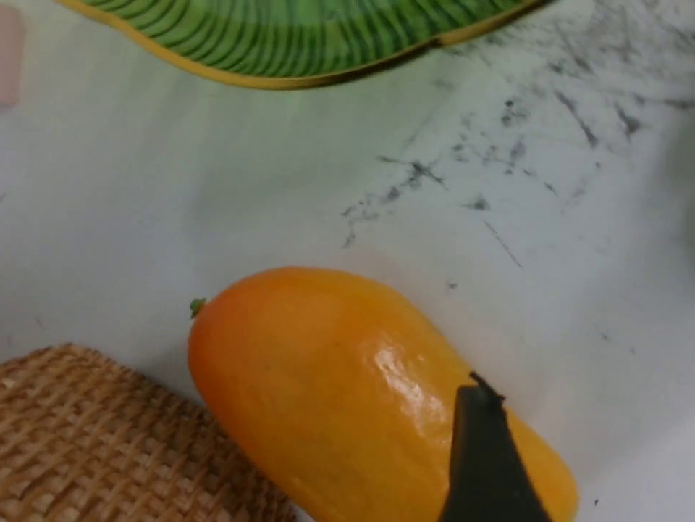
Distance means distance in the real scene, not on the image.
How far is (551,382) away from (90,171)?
0.595 feet

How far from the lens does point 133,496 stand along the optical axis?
0.612 ft

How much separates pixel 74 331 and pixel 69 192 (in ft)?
0.179

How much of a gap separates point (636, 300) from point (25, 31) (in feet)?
0.753

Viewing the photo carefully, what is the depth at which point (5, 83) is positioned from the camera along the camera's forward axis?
236mm

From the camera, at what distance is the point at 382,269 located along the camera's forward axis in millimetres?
220

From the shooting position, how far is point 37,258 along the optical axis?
0.855ft

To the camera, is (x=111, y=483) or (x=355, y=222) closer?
(x=111, y=483)

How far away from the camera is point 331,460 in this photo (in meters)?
0.175

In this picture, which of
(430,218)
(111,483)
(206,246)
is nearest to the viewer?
(111,483)

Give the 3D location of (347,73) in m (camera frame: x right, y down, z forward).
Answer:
(0.000, -0.051, 0.178)

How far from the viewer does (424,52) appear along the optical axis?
0.582 feet

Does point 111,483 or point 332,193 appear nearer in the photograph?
point 111,483

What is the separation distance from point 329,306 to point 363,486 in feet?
0.160

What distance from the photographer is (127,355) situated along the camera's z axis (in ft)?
0.833

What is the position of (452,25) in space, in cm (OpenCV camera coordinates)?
(2.8, -6.3, 17.6)

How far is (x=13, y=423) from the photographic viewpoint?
0.196 meters

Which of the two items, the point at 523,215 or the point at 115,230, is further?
the point at 115,230

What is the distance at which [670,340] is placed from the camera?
197mm

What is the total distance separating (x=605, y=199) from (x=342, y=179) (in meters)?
0.083

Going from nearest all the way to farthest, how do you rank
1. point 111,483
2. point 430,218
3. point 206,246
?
point 111,483 → point 430,218 → point 206,246

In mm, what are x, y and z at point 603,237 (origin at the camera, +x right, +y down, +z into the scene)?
(78, -7, 199)
